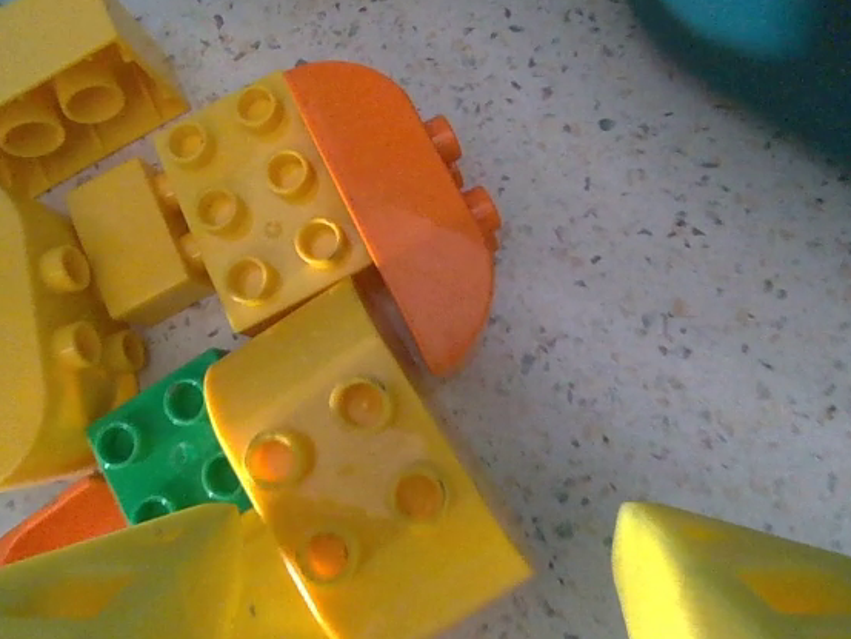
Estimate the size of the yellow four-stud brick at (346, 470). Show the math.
Physical span ≈ 5.7 cm
Edge pixels: (261, 334), (444, 628)
Span in the image = sqrt((444 - 261)^2 + (628 - 334)^2) = 346 px
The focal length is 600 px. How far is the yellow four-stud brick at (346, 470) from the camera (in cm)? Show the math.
Distance from the camera = focal length * physical span / span in the image = 600 * 5.7 / 346 = 9.9 cm
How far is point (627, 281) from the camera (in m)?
0.131
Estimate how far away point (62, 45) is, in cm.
11.9
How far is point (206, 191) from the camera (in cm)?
12.2
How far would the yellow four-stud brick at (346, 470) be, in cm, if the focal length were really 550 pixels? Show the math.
Distance from the camera = focal length * physical span / span in the image = 550 * 5.7 / 346 = 9.1 cm
